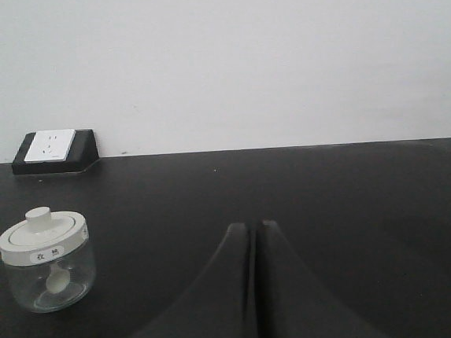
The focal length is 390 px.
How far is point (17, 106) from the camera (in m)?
0.86
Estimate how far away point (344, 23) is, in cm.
79.0
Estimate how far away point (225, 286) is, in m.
0.08
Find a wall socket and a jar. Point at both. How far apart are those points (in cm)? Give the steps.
Wall socket: pixel (51, 145), depth ≈ 83.2 cm
Jar: pixel (48, 259), depth ≈ 36.7 cm
Gap across the image ≈ 26.2 cm
Depth gap = 83.2 - 36.7 = 46.5 cm
Distance = √(gap across the image² + depth gap²) = √(26.2² + 46.5²) = 53.4 cm
